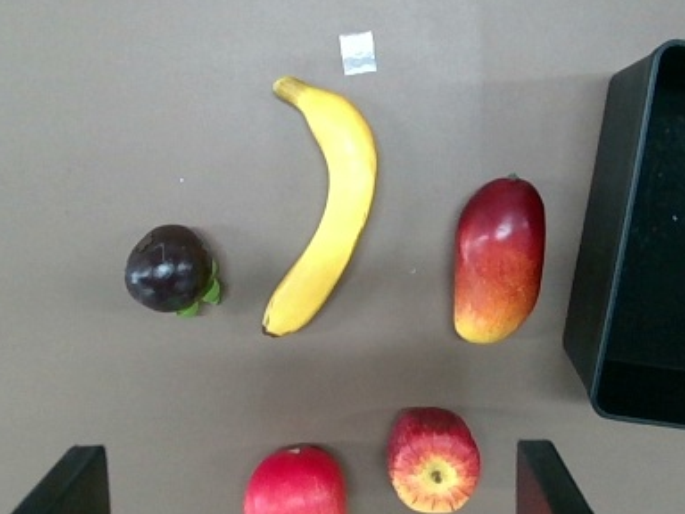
Tell me the width of the apple @ <434, 459> in the real world. A rough figure will do. Tell me briefly.

Probably around 7 cm.

Tell me the distance from the camera to the bin @ <605, 207>. A rough figure will do. Answer in a sentence.

The depth is 47 cm.

What's the 3D distance the banana @ <329, 207> to the bin @ <605, 207>? A rough figure will do. Tell me briefly.

Just about 19 cm.

